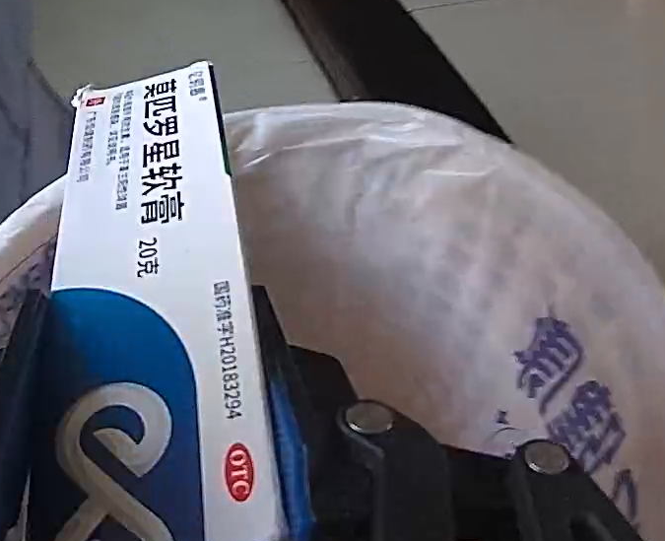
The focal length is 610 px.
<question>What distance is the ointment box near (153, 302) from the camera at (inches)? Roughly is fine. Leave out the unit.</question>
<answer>4</answer>
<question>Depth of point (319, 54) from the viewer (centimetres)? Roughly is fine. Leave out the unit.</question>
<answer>107</answer>
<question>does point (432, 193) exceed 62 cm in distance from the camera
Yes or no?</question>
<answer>No.</answer>
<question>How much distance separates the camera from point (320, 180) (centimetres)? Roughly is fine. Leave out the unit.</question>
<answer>28</answer>
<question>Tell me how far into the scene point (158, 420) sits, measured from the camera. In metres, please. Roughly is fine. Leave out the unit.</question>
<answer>0.09</answer>
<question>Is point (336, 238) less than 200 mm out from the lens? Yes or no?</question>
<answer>No.</answer>
